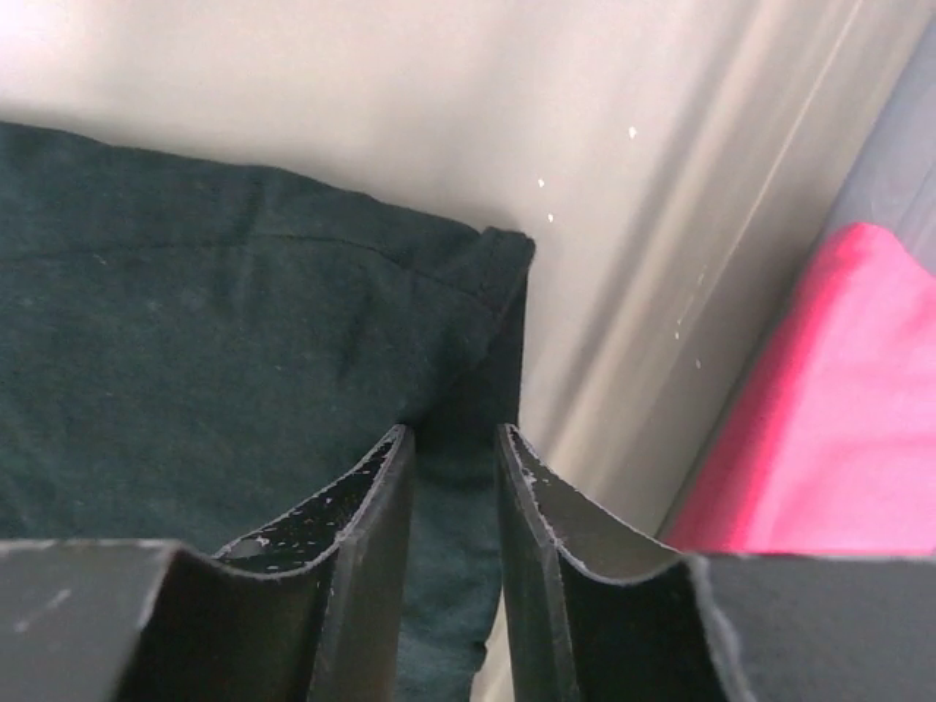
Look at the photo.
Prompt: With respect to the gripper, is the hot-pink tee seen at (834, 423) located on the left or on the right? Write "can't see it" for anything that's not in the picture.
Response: Right

